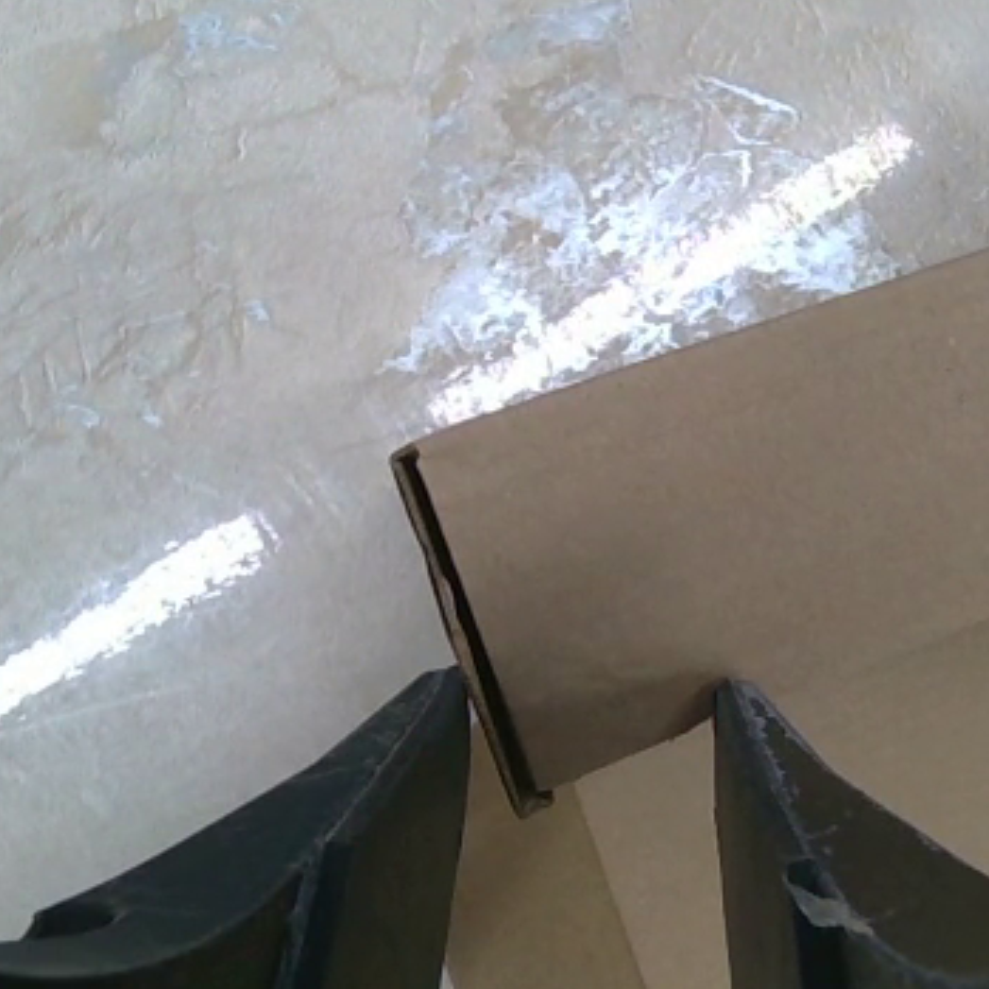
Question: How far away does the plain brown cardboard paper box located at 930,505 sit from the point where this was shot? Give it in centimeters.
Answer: About 14.6 cm.

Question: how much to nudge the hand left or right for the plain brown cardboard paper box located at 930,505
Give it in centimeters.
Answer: From here, 4.5 cm to the right.

